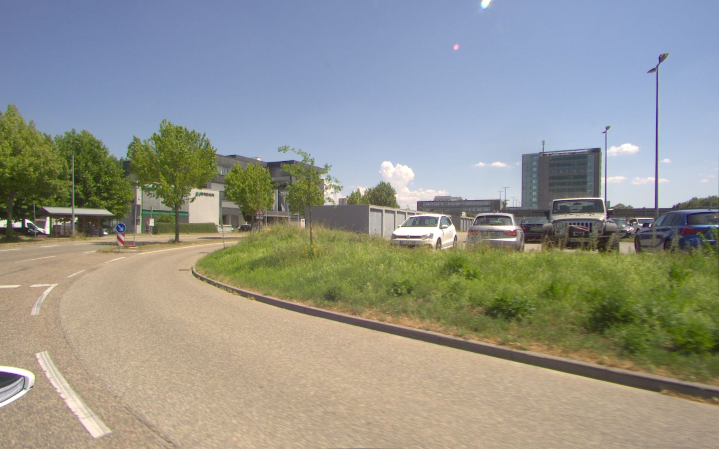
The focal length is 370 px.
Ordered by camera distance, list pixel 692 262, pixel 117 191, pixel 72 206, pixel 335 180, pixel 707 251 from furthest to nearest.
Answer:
pixel 117 191 > pixel 72 206 > pixel 335 180 > pixel 707 251 > pixel 692 262

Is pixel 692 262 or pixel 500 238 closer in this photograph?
pixel 692 262

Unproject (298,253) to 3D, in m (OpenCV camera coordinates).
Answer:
(-1.99, 0.71, 11.94)

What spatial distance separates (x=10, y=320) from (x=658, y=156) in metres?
28.7

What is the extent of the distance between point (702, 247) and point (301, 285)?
969cm

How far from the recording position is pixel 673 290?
570 cm

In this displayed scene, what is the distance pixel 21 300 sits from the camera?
8.16m

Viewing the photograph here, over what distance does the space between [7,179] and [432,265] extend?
100 feet

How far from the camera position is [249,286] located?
380 inches

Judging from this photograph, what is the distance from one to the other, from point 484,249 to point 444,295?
4261 millimetres

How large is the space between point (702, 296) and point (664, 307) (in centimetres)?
160

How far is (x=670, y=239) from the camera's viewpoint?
33.3 ft

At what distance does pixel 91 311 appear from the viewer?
23.6 ft

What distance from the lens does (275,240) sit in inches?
715

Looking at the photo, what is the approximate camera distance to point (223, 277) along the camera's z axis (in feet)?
36.7

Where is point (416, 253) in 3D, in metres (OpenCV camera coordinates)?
(1.69, 0.62, 10.87)

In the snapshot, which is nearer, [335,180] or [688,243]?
[688,243]

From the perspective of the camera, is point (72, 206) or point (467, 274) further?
point (72, 206)

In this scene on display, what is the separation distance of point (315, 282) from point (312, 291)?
100 cm

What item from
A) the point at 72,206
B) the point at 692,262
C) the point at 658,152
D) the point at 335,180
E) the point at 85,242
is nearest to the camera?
the point at 692,262

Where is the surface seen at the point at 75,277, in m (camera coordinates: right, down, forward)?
(-9.31, 1.46, 12.01)

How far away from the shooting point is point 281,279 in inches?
386

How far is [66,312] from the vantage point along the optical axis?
7.03 meters
